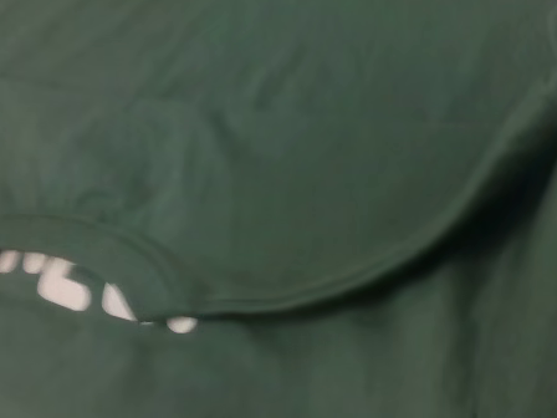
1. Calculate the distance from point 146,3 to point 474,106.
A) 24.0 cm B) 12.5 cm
A) 24.0 cm
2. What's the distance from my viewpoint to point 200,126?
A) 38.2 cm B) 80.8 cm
A) 38.2 cm
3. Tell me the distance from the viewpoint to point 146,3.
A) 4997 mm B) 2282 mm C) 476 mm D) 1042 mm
C) 476 mm
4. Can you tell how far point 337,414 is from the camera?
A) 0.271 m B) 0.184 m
A) 0.271 m
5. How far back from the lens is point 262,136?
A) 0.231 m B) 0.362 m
B) 0.362 m
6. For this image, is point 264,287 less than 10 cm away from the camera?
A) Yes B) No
B) No
